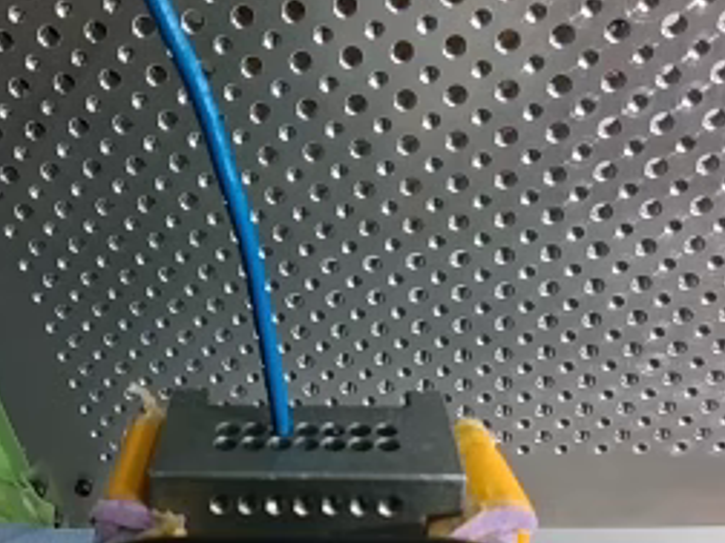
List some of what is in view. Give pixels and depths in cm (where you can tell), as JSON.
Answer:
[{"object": "perforated counter", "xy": [617, 165], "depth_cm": 37.3}, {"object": "blue cable", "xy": [240, 193]}, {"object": "connector", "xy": [303, 481], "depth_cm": 11.0}]

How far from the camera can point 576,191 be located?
38.4 cm

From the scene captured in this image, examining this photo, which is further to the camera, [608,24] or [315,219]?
[315,219]

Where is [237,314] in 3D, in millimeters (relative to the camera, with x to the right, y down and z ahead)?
(-63, 22, 429)

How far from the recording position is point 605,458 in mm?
478

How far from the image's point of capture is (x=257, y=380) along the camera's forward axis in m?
0.456

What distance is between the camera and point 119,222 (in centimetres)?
39.9

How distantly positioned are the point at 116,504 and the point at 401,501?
37 mm

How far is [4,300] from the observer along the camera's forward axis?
1.414 ft

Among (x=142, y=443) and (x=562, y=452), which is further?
(x=562, y=452)

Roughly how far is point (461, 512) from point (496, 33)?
260 mm

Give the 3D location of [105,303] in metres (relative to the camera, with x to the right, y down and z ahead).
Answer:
(-0.130, 0.016, 0.429)

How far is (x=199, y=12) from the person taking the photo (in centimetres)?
34.0

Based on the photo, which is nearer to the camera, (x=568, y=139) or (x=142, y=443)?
(x=142, y=443)

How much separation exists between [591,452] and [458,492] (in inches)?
15.19

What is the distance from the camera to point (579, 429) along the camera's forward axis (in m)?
0.466

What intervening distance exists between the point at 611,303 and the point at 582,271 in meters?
0.025

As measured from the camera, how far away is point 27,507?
1.734ft
